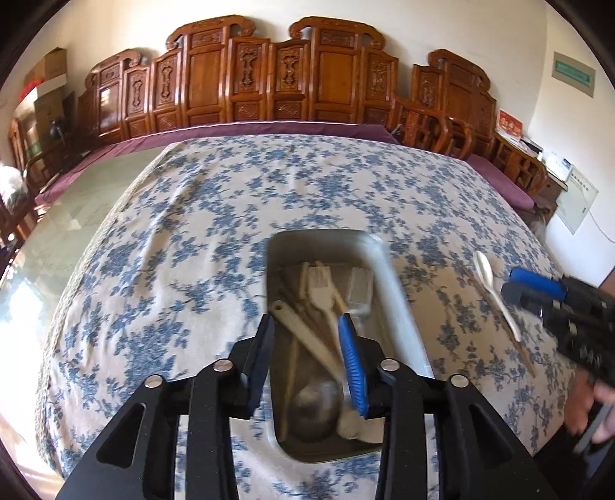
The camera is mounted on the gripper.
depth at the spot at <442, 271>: 0.30m
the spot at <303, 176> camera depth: 0.43m
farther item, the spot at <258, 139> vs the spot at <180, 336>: the spot at <258, 139>
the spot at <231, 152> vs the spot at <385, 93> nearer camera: the spot at <231, 152>
